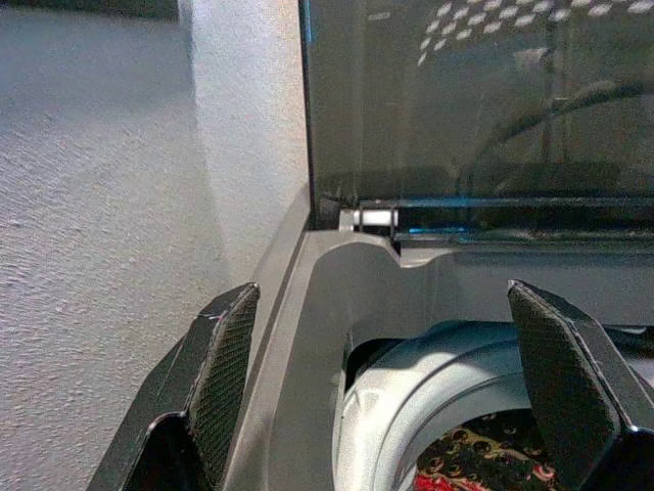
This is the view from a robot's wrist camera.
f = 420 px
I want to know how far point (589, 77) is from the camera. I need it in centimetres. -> 25.6
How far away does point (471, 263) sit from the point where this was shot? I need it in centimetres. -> 29.3
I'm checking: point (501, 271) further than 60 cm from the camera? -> no
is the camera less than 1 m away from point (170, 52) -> yes
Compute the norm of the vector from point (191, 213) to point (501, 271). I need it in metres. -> 0.322
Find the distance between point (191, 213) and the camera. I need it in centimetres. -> 45.6
